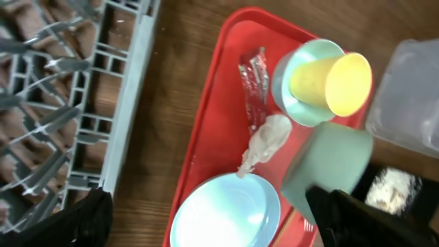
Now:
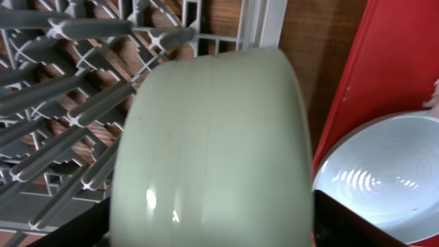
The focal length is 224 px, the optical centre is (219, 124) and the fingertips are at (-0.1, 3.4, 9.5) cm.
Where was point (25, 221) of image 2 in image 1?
out of view
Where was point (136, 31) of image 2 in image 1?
[22, 103]
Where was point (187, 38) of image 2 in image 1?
[72, 116]
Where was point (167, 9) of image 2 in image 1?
[56, 92]
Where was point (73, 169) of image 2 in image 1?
out of view
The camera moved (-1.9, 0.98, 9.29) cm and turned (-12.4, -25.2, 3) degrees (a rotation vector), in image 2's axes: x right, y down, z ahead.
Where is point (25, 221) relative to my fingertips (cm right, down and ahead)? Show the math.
In image 1: out of view, so can't triangulate
Depth by eye ≈ 24.1 cm
Right of the camera ≈ -21.3 cm
Down from the camera ≈ 10.7 cm
Offset = (right, down, depth) − fingertips = (-21.3, 10.7, 24.1) − (-0.1, 3.4, 9.5) = (-21.2, 7.3, 14.6) cm
Would the fingertips close on that exact spot? no
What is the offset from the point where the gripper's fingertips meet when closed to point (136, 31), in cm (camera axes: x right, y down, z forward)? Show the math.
In image 1: (22, 103)
Lens distortion: small
With the camera's turn undone = (22, 103) rotated by (12.4, 25.2, -3) degrees = (149, 68)
Parallax in y = 68 − 31 = 37 px
Pixels from centre = 68 − 124 = -56 px
Depth = (focal length × move down − pixels from centre × move ahead) ÷ parallax = (224 × 0.98 − (-56) × 9.29) ÷ 37 = (219.52 − (-520.24)) ÷ 37 = 739.76 ÷ 37 = 20.0 cm
Right of the camera = (x − centre x) × depth ÷ focal length = (136 − 219) × 20.0 ÷ 224 = -7.4 cm
Down from the camera = (y − centre y) × depth ÷ focal length = (31 − 124) × 20.0 ÷ 224 = -8.3 cm
Offset = (right, down, depth) − fingertips = (-7.4, -8.3, 20.0) − (-0.1, 3.4, 9.5) = (-7.3, -11.7, 10.5) cm
Would the fingertips close on that exact spot? no
